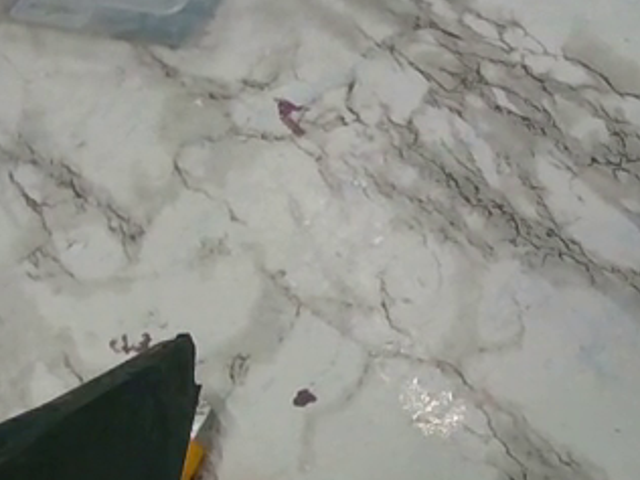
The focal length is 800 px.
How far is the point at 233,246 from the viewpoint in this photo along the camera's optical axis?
0.38 meters

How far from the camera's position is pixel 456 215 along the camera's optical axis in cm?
36.4

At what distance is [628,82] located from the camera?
0.38 metres

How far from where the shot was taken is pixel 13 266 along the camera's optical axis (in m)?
0.41

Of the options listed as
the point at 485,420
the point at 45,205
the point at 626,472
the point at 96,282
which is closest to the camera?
the point at 626,472

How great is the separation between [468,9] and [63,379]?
269 millimetres

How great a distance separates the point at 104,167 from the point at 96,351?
0.322ft

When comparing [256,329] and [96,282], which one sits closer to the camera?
[256,329]

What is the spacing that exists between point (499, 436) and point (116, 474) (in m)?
0.22

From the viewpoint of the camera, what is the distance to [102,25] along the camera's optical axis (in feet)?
1.53

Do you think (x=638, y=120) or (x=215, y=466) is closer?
(x=215, y=466)

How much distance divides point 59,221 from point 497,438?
0.776 feet

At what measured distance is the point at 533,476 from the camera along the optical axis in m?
0.30

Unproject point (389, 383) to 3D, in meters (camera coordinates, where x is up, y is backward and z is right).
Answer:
(-0.061, -0.336, 0.030)

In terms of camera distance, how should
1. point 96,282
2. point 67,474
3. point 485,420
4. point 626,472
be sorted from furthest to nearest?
point 96,282 > point 485,420 > point 626,472 > point 67,474

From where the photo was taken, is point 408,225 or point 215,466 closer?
point 215,466

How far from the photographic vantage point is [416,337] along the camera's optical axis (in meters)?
0.34

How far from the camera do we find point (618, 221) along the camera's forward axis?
344mm

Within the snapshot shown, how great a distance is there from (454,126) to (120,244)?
0.17 m

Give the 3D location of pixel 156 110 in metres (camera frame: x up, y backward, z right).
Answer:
(0.067, -0.431, -0.082)

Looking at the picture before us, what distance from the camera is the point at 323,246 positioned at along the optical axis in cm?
37.3

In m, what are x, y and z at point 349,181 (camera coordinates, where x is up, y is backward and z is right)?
(0.028, -0.385, 0.015)

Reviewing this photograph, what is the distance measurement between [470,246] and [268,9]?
0.18 meters
